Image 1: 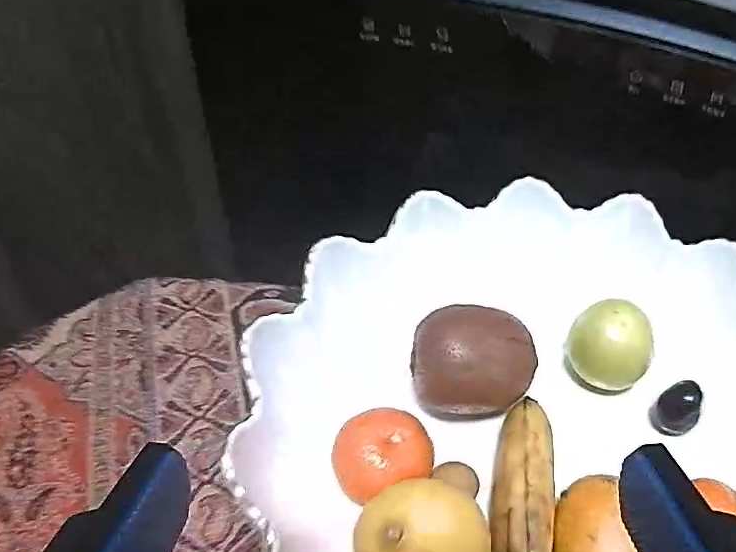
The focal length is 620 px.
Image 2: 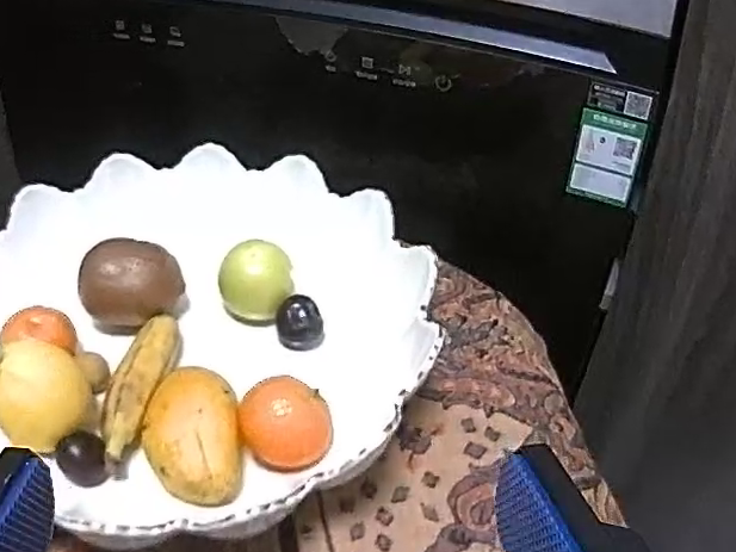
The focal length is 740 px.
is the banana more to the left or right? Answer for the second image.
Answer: left
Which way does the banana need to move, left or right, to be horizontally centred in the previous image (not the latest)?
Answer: left
